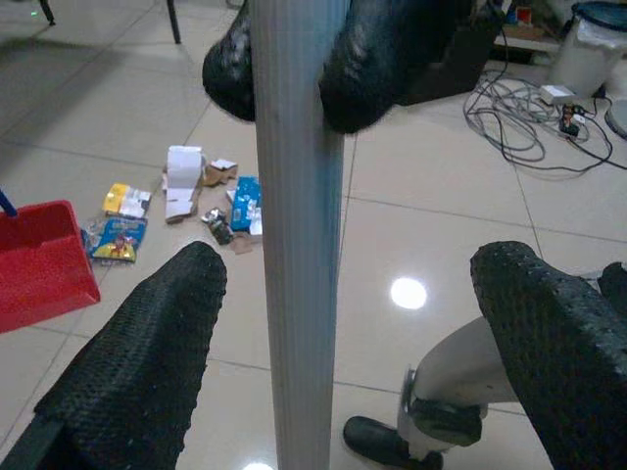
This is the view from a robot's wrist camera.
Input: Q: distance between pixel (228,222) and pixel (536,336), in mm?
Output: 1062mm
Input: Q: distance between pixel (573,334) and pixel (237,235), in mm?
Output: 1046mm
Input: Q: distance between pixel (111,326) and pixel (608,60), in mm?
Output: 2145mm
